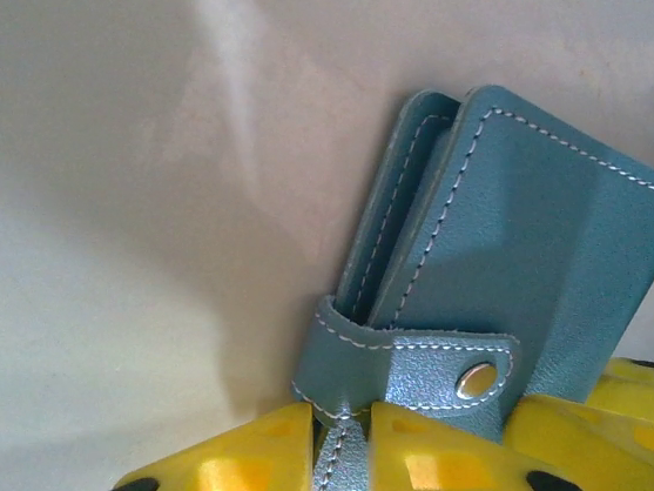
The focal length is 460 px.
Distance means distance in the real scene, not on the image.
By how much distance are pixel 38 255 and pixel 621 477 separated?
103mm

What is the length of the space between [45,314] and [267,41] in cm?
5.2

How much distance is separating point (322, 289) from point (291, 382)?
2.1 cm

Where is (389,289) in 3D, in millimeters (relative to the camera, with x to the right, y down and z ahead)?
(11, 8, 81)

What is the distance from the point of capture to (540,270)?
0.303ft

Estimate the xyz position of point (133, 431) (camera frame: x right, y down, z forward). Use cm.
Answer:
(-3.5, 3.4, 8.2)

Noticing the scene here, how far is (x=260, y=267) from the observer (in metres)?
0.08

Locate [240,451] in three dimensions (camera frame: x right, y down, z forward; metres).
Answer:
(-0.014, 0.032, 0.071)

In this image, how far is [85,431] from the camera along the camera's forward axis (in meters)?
0.08

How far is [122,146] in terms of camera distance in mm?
65

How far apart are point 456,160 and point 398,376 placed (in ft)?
0.13

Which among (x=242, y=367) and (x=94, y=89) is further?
(x=242, y=367)

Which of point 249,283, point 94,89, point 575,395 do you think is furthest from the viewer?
point 575,395

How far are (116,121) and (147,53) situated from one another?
10mm

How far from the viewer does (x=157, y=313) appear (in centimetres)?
7.6

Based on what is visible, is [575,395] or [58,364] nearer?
[58,364]

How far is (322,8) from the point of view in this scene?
0.230 feet

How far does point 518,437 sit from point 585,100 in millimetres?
78

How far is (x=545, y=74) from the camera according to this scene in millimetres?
94

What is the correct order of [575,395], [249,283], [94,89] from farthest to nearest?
[575,395] > [249,283] > [94,89]

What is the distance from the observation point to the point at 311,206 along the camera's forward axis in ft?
0.27

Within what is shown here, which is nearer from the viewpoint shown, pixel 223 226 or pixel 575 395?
pixel 223 226

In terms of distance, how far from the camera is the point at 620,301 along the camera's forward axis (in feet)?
0.35
